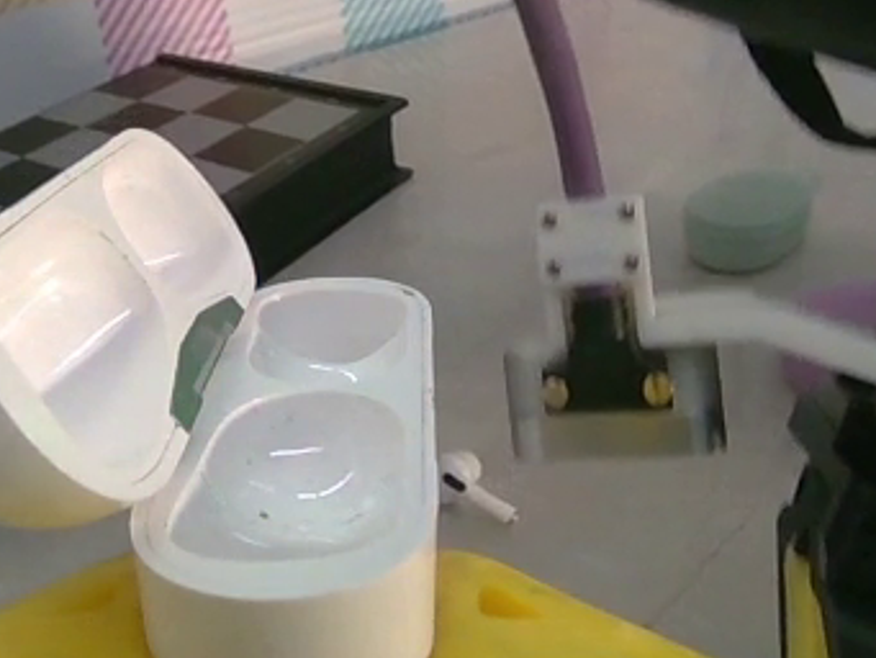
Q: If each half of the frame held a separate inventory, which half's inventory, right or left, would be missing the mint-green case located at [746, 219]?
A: Left.
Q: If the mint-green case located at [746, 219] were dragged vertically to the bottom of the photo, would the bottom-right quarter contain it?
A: Yes.
